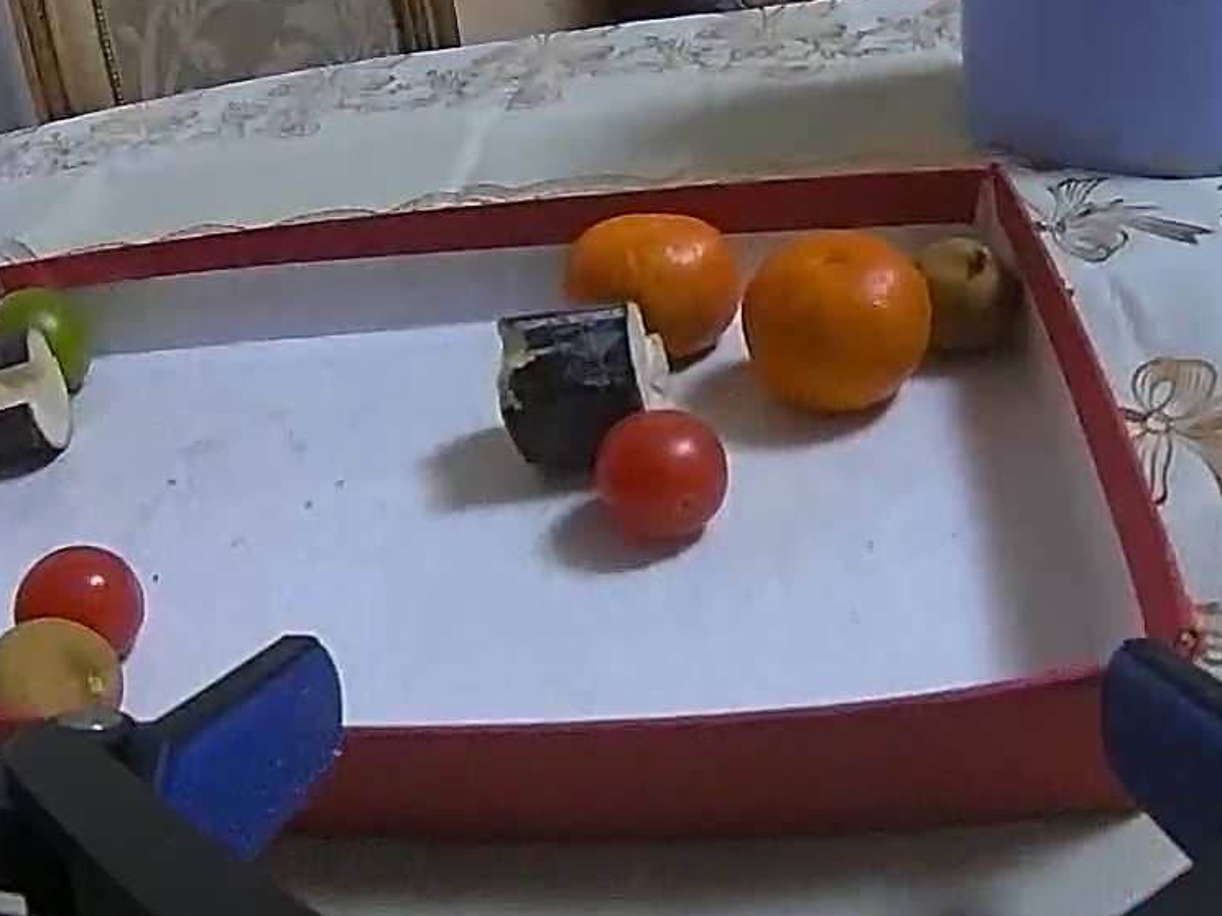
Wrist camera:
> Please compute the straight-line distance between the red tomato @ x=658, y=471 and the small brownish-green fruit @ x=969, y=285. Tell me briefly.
It comes to 3.8 inches.
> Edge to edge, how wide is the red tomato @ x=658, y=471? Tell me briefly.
Probably around 1.0 inches.
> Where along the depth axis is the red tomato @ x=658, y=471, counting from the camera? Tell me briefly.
Its depth is about 9.4 inches.
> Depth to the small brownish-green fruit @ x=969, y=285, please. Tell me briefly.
Estimated at 11.4 inches.
